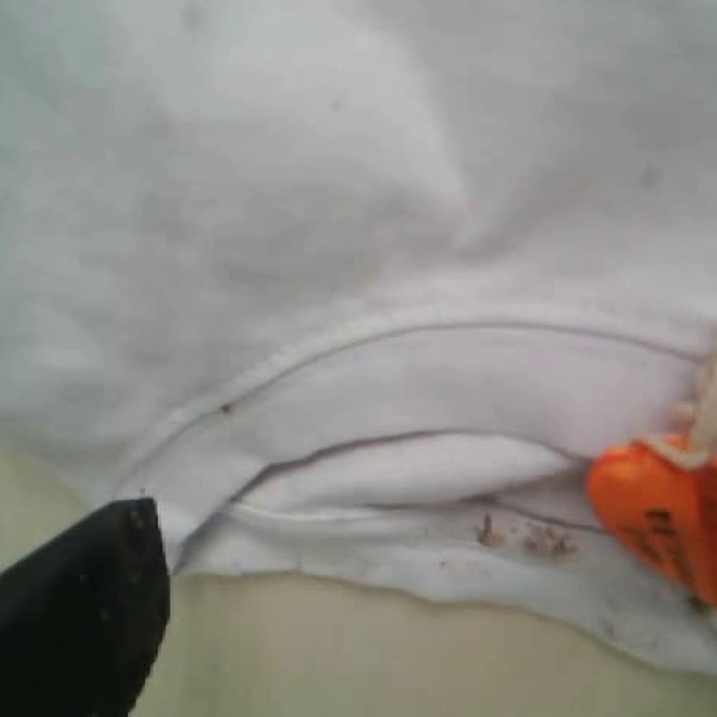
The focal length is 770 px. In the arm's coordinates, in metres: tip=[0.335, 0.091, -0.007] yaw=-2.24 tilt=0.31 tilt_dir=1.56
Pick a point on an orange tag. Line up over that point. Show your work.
Orange tag: pixel (681, 519)
Spot straight below the gripper: (479, 492)
Gap right in the image ≈ 0.032 m
Gap up in the image ≈ 0.011 m (measured in the arm's xy plane; from this camera angle, the point appears below the landing spot)
Image right, in the arm's axes = (cos(yaw), sin(yaw)) = (cos(-2.24), sin(-2.24)) = (-0.620, -0.784)
Image up, in the arm's axes = (-sin(yaw), cos(yaw)) = (0.784, -0.620)
Move = gap right * image right + gap up * image up = 0.032 * (-0.620, -0.784) + 0.011 * (0.784, -0.620) = (-0.011, -0.032) m
Goal = tip + move = (0.335, 0.091) + (-0.011, -0.032) = (0.324, 0.059) m
Length of the move = sqrt((-0.011)^2 + (-0.032)^2) = 0.034 m
Lined up before the move (within 0.02 m)? 0.034 >= 0.02, so no
